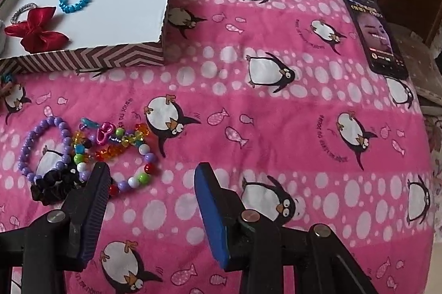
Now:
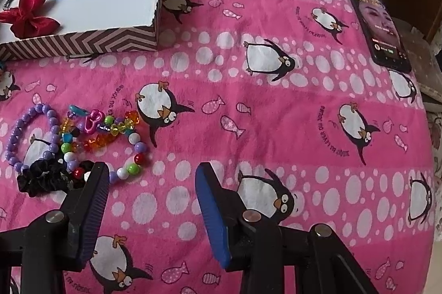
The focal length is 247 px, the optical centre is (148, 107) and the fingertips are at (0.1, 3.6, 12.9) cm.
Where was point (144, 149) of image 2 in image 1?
[153, 159]
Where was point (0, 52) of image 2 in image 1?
[11, 65]
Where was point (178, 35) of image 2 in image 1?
[184, 50]
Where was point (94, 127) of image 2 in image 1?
[106, 139]
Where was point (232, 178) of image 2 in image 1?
[237, 185]
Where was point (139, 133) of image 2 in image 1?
[148, 144]
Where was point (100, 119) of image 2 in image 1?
[112, 131]
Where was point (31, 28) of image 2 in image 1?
[41, 42]
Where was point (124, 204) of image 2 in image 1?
[134, 211]
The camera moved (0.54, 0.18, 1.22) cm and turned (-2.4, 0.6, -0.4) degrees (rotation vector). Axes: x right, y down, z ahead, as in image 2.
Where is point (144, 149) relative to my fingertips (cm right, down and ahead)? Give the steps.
Same point in image 1: (153, 159)
Lens distortion: small
With the camera's turn undone = (153, 159) rotated by (2.4, -0.6, 0.4) degrees = (150, 148)
Disparity in x = 150 - 144 = 6 px, too small to triangulate
Depth ~ 19.7 cm
Right of the camera = (x - centre x) * depth / focal length = (144 - 148) * 19.7 / 247 = -0.3 cm
Down from the camera = (y - centre y) * depth / focal length = (149 - 107) * 19.7 / 247 = 3.3 cm
From the fingertips = (right, down, depth) - fingertips = (-0.3, 3.3, 19.7) - (0.1, 3.6, 12.9) = (-0.4, -0.3, 6.8) cm
Is that point where the fingertips would close? no
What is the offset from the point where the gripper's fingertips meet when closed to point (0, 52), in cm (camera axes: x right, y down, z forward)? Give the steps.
Same point in image 1: (11, 65)
Lens distortion: too large to triangulate
Depth ~ 26.3 cm
Right of the camera ~ -18.4 cm
Down from the camera ~ -6.9 cm
From the fingertips = (right, down, depth) - fingertips = (-18.4, -6.9, 26.3) - (0.1, 3.6, 12.9) = (-18.5, -10.5, 13.4) cm
Is that point where the fingertips would close? no
